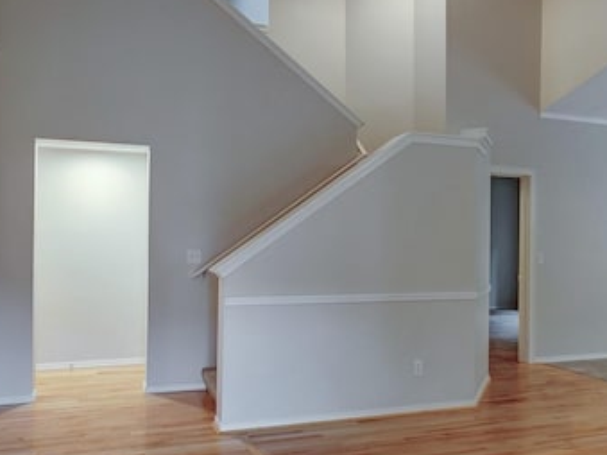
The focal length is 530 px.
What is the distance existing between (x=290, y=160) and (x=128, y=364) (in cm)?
272

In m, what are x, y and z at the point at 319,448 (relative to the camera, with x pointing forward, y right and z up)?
(3.34, 0.10, -1.39)

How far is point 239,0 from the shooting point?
24.7 feet

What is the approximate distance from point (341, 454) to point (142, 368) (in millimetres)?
2911

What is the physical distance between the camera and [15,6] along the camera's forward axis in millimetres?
4320

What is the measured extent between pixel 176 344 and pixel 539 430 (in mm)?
2984

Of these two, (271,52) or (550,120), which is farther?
(550,120)

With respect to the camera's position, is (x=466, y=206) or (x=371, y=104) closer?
(x=466, y=206)

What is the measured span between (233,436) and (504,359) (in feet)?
12.1

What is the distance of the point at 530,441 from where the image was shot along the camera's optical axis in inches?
137

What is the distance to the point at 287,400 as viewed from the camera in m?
3.75

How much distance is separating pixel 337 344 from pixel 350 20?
14.1 feet

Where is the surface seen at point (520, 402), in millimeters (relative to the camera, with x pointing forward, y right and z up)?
(4341, 1795, -1444)

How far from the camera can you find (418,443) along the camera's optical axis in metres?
3.43

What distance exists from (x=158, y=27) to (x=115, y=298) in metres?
2.70

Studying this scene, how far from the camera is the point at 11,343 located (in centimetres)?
430

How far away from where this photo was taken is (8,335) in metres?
4.29

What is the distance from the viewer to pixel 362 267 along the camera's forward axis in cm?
390

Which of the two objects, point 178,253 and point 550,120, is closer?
point 178,253

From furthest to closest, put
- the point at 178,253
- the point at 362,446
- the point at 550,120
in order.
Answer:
the point at 550,120
the point at 178,253
the point at 362,446

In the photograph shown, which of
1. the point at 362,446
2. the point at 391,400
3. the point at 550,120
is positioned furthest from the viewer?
the point at 550,120

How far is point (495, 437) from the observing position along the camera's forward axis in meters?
3.54

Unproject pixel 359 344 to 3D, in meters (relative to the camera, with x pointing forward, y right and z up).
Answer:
(3.91, 0.41, -0.87)
